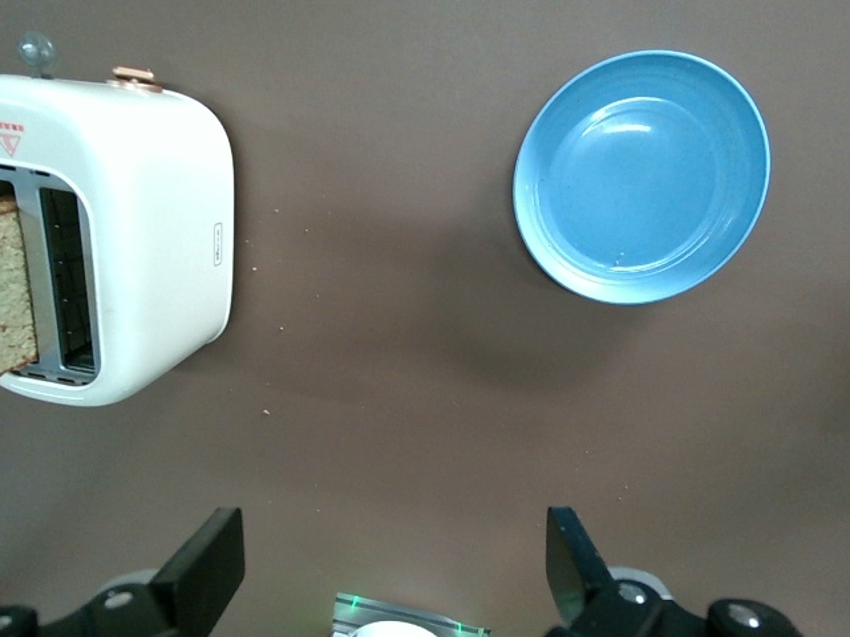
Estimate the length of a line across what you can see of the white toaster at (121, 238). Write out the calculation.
Physical size ≈ 15.6 cm
Edges: (24, 238), (233, 238)
Size in the image = 233 − 24 = 209 px
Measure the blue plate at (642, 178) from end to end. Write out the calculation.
Physical size ≈ 19.6 cm
Edges: (557, 92), (725, 260)
Size in the image = √((725 − 557)² + (260 − 92)²) = 238 px
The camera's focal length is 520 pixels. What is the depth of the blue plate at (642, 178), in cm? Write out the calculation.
Distance from the camera = focal length × physical size ÷ size in the image = 520 × 19.6 ÷ 238 = 42.8 cm
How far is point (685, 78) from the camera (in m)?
0.39
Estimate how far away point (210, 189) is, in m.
0.42
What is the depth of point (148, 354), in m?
0.38
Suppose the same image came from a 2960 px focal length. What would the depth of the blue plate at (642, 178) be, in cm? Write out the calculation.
Distance from the camera = focal length × physical size ÷ size in the image = 2960 × 19.6 ÷ 238 = 243.8 cm
